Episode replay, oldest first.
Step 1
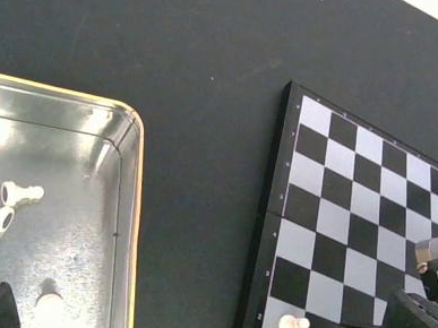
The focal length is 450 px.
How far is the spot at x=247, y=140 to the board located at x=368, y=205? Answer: About 122mm.
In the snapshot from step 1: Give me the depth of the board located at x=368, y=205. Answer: About 399mm.
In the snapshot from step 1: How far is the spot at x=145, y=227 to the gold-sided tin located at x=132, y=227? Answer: About 59mm.
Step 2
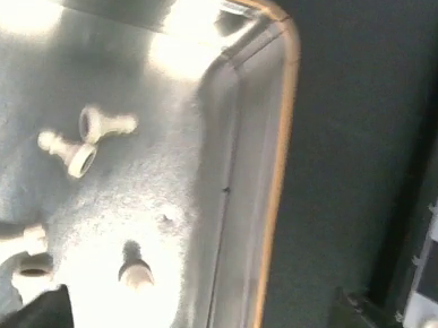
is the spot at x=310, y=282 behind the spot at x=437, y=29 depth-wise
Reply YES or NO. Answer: NO.
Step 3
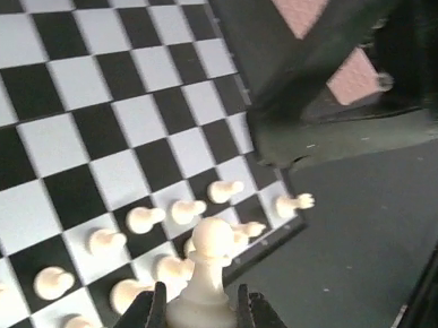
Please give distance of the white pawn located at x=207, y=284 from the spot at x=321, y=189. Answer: About 361mm.
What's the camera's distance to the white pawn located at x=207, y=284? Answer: About 86mm.
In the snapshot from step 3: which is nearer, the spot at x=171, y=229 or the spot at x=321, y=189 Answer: The spot at x=171, y=229.
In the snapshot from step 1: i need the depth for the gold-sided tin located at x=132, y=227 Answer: About 256mm.
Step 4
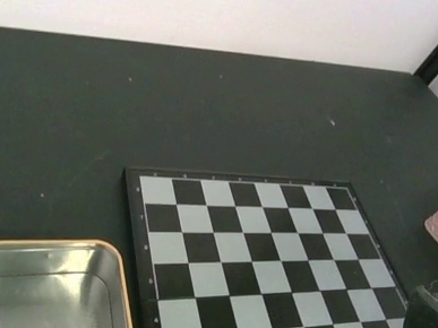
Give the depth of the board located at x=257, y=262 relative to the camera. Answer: About 414mm.
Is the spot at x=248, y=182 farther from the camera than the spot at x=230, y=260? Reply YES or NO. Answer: YES.
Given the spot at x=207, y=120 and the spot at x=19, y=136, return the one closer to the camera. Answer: The spot at x=19, y=136.
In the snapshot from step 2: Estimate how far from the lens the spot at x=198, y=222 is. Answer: About 216mm.
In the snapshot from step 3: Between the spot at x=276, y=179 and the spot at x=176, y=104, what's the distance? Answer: About 109mm.
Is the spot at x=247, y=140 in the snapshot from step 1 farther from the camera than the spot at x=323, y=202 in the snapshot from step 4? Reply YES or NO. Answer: NO.
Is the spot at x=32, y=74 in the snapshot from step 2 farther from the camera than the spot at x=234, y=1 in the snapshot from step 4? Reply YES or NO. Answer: NO.
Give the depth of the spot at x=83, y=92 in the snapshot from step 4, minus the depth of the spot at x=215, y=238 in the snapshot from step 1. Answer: 173mm.
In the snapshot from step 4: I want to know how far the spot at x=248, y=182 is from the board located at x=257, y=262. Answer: About 99mm.
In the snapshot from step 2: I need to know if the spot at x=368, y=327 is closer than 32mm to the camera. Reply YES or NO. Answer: NO.
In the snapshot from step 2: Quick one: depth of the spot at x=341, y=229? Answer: About 248mm.
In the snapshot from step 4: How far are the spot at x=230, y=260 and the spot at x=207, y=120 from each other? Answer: About 207mm.
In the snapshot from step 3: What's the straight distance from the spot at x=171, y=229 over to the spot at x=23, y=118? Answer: About 111mm.
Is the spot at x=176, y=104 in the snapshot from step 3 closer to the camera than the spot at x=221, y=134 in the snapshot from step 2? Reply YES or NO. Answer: NO.
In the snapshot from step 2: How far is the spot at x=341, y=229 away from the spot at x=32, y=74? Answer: About 178mm.
